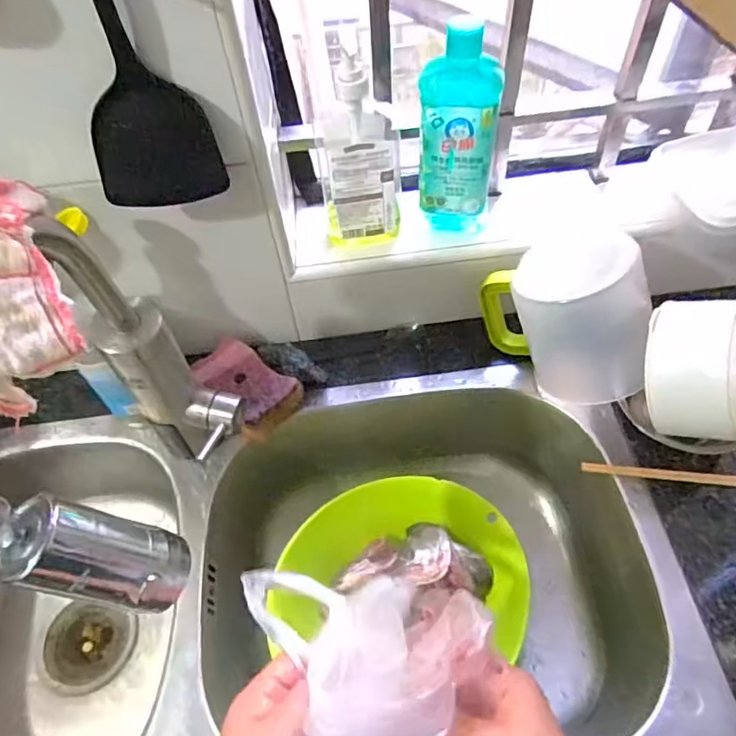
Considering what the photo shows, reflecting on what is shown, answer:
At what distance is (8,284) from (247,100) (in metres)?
0.275

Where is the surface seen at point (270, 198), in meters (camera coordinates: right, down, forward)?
(-0.091, -0.157, 0.526)

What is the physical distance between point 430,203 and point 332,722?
471mm

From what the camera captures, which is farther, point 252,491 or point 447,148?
point 252,491

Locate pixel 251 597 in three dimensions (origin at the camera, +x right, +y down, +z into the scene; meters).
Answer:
(-0.085, 0.168, 0.415)

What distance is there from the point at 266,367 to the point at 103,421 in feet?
0.684

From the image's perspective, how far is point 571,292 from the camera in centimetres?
53.5

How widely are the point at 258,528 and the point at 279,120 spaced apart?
1.487ft

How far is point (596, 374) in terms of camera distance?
1.942 ft

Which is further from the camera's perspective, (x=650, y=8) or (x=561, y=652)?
(x=561, y=652)

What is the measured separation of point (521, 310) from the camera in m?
0.562

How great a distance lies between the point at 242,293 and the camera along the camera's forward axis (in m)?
0.614

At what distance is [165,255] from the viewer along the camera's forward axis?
0.559 metres

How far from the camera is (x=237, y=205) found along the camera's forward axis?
526mm

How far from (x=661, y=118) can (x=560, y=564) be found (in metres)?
0.562

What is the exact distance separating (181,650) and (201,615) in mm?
32

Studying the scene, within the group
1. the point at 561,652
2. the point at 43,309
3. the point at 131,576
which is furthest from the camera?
the point at 561,652

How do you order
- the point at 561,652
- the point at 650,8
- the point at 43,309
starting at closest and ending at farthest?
the point at 43,309, the point at 650,8, the point at 561,652

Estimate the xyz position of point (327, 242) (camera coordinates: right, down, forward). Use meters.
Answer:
(-0.043, -0.136, 0.615)

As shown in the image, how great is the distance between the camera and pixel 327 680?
0.340 metres

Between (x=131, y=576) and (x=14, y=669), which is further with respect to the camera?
(x=14, y=669)

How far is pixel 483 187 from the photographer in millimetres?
572

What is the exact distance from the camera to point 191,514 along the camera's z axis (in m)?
0.568
